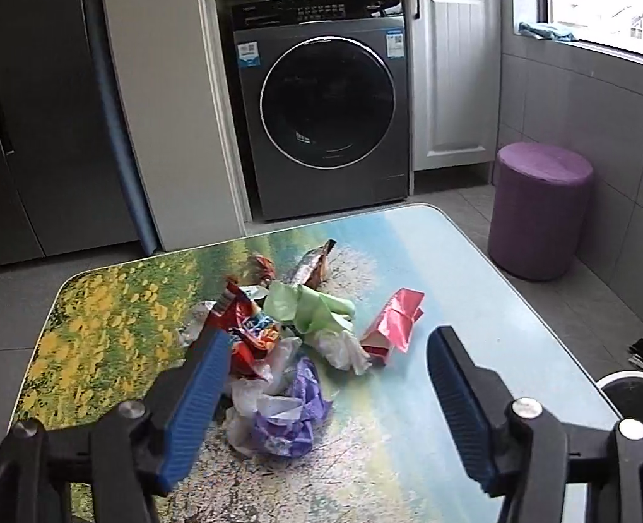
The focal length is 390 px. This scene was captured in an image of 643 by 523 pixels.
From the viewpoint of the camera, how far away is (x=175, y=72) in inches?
41.74

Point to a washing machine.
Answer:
[327,108]

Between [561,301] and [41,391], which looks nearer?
[41,391]

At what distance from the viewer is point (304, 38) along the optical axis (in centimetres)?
112.1

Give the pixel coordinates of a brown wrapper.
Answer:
[312,265]

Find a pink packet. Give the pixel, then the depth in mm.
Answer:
(394, 325), 340 mm

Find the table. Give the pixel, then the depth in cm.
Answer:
(397, 486), 24.9 cm

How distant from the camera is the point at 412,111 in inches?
53.45

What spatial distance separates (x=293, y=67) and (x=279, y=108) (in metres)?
0.151

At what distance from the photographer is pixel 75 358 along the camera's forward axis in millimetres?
376

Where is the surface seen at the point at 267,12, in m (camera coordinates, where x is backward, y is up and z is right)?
(-1.069, 0.804, -0.181)

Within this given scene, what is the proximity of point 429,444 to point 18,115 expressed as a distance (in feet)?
5.177

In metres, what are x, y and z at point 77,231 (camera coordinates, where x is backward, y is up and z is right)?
(-1.337, 0.102, -0.984)

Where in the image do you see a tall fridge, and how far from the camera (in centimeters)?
(18, 71), 94.6 centimeters

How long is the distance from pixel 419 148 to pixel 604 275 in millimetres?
863

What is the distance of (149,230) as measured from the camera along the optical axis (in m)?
1.363

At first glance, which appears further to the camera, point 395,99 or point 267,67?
point 395,99

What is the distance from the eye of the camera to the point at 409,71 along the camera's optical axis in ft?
4.107

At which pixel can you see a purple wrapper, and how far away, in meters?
(286,414), 0.259 meters

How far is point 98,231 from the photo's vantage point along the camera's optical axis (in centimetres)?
134.5

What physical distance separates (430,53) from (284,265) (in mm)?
1172

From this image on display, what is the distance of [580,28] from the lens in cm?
96.5

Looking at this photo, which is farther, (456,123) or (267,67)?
(456,123)
